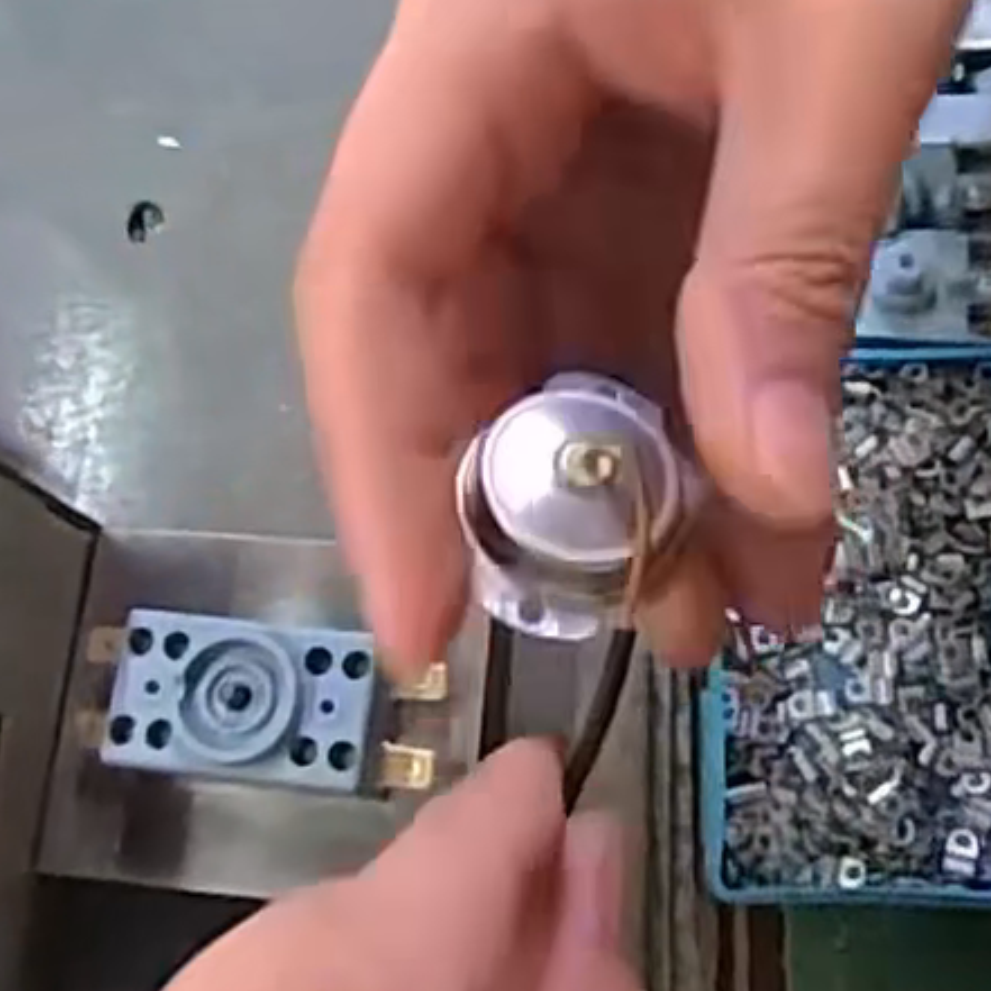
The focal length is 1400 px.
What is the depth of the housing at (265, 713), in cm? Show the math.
Edge pixels: (101, 717), (436, 756)
Real span: about 6.1 cm
Span in the image = sqrt((436 - 101)^2 + (756 - 717)^2) = 337 px
Depth = focal length * real span / span in the image = 1400 * 6.1 / 337 = 25.3 cm
